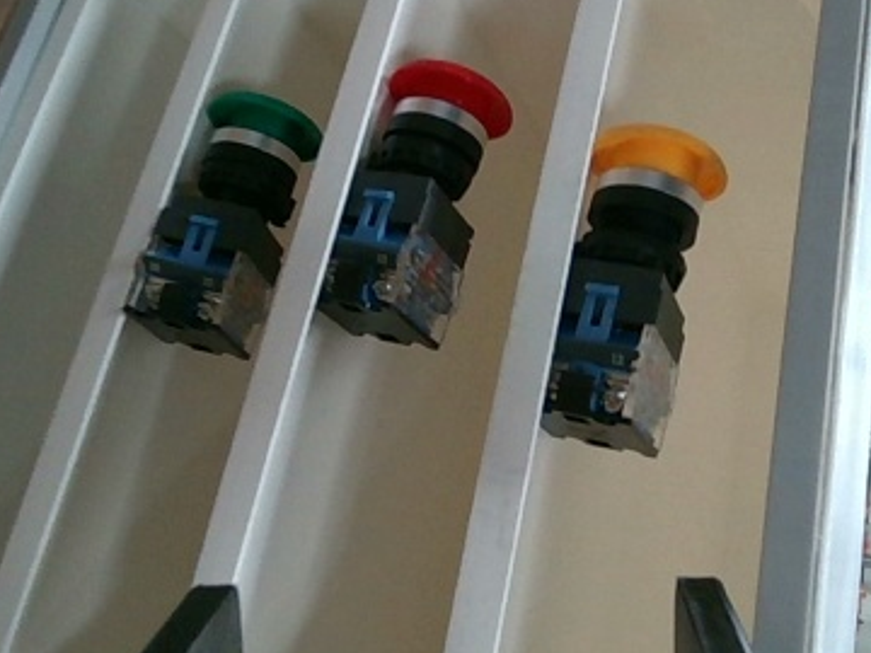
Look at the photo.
**Question:** Scanning the image column by column from left to right, which do you reach first, the green button seen at (228,238) or the red button seen at (417,218)?
**Answer:** the green button

**Question:** After turning the image 90 degrees counterclockwise, is the green button seen at (228,238) above or below the red button seen at (417,218)?
**Answer:** below

